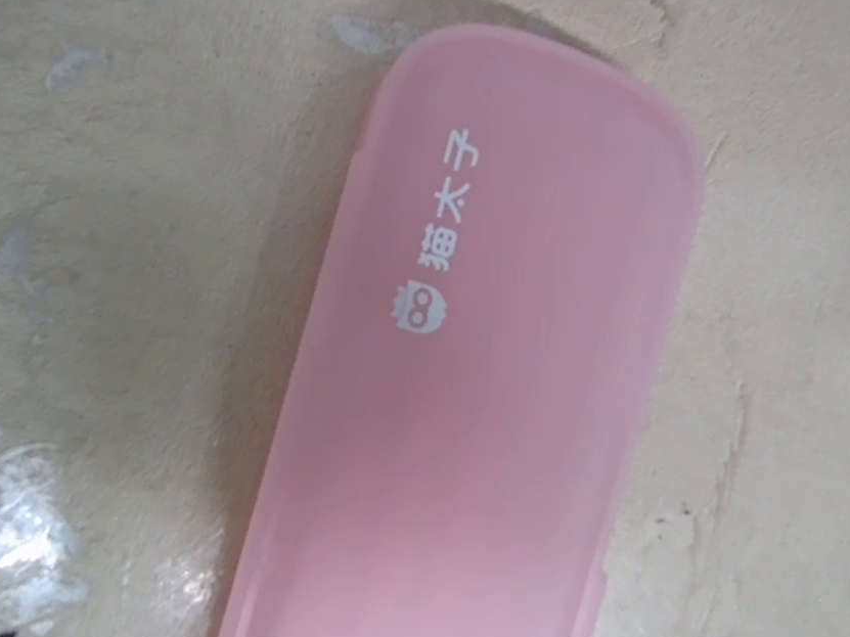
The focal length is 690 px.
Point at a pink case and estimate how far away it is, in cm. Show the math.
Pixel: (419, 579)
Opposite edges: (269, 459), (600, 552)
Size in pixels = sqrt((600 - 269)^2 + (552 - 459)^2) = 344 px
Physical size: about 7.2 cm
Distance from the camera = focal length * physical size / size in pixels = 690 * 7.2 / 344 = 14.4 cm
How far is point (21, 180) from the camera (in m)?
0.14
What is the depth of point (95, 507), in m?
0.14
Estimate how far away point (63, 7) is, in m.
0.14
